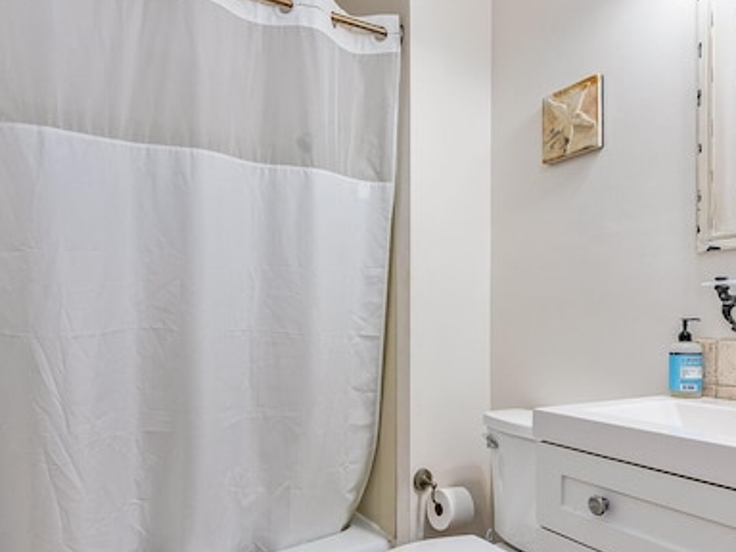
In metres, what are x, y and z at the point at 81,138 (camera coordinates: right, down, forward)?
(-0.71, -0.33, 1.38)

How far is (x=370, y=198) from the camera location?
1727 mm

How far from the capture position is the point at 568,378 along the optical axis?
1.46m

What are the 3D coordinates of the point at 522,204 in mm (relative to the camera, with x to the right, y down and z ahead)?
(498, -223, 1684)

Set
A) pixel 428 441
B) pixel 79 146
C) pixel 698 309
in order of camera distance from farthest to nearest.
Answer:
pixel 428 441 > pixel 79 146 > pixel 698 309

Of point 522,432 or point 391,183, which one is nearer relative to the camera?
point 522,432

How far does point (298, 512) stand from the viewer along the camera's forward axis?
5.17 feet

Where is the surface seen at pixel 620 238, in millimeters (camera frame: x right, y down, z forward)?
(661, -93, 1353)

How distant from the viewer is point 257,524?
5.01ft

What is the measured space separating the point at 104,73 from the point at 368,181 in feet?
2.51

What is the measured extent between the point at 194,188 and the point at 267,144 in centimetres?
26

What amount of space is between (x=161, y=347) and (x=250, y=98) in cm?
75

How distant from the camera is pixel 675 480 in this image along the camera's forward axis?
72 centimetres

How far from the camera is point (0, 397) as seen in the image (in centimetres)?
127

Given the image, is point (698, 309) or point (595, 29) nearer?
point (698, 309)

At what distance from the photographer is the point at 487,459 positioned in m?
1.73

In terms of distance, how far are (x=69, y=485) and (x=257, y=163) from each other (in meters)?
0.99

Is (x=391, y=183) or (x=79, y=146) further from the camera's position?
(x=391, y=183)

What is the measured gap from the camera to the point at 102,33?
4.70ft

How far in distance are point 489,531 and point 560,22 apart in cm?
153

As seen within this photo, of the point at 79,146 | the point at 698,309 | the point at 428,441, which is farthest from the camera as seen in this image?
the point at 428,441

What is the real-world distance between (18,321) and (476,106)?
1483 mm

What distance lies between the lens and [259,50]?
63.9 inches
